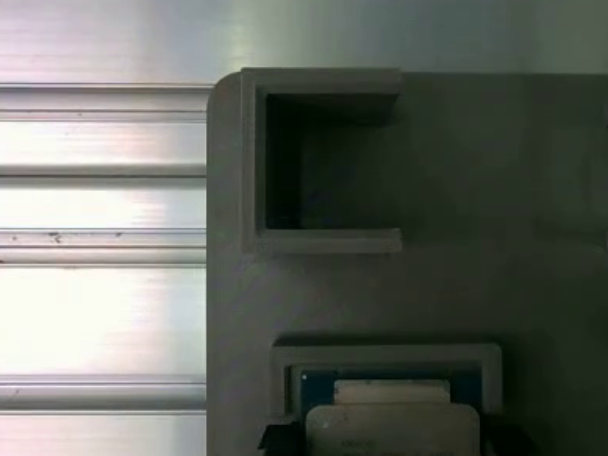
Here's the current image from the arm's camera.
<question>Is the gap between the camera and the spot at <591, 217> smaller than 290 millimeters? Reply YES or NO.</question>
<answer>YES</answer>
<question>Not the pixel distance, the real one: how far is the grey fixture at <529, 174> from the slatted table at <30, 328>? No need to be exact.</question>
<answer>Around 142 millimeters</answer>
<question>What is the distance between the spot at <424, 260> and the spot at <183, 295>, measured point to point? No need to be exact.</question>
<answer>Around 66 millimeters</answer>
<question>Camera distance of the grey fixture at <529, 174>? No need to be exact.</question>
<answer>Around 162 millimeters</answer>
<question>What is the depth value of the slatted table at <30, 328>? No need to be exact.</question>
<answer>Around 176 millimeters</answer>
